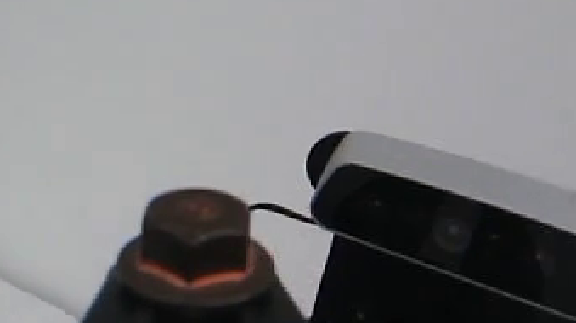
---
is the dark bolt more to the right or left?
Left.
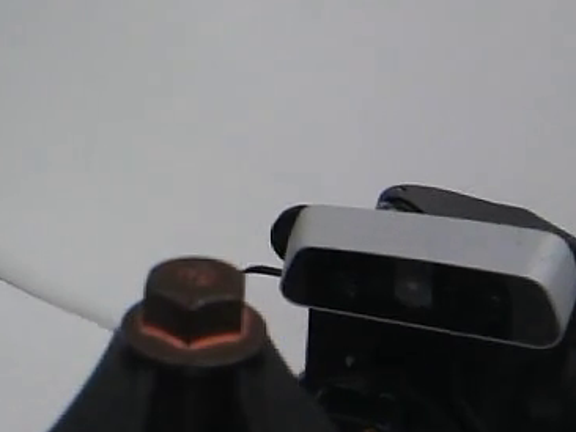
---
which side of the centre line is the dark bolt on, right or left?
Left.
